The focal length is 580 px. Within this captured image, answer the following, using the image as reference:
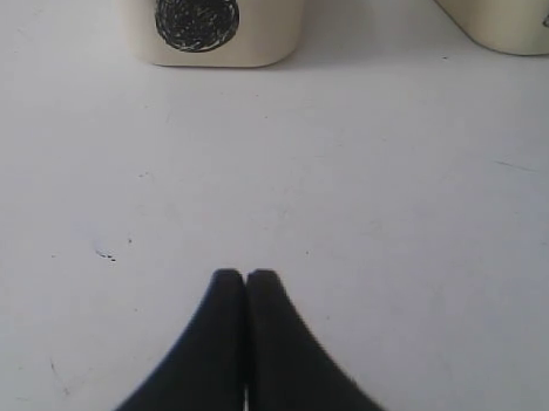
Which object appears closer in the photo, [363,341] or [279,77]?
[363,341]

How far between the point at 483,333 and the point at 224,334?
0.788 ft

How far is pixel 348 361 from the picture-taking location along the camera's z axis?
28.4 cm

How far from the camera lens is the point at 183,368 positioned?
0.081 meters

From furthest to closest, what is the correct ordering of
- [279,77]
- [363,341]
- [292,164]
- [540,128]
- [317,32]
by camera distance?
[317,32] > [279,77] > [540,128] > [292,164] > [363,341]

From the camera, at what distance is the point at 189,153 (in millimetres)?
400

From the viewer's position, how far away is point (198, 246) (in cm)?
33.5

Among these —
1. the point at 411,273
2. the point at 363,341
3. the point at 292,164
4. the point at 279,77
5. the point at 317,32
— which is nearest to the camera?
the point at 363,341

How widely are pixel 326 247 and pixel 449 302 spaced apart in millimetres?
70

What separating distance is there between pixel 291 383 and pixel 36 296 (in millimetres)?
260

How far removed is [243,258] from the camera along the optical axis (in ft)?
1.080

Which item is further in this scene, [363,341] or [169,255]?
[169,255]

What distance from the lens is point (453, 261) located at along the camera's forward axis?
0.335 meters

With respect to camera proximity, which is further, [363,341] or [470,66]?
[470,66]

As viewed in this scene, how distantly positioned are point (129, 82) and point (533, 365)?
0.350 m

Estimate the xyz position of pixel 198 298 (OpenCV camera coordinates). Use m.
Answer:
(-0.040, 0.048, 0.307)

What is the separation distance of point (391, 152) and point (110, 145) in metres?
0.198

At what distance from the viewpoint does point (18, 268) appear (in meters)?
0.318

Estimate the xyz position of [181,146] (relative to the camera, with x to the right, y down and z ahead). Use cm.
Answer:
(-6.6, -4.2, 40.6)

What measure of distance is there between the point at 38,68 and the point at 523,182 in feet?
1.284

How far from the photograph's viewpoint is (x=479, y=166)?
1.312 feet

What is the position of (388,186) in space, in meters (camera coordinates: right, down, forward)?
(0.074, -0.013, 0.381)

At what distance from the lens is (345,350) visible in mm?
288
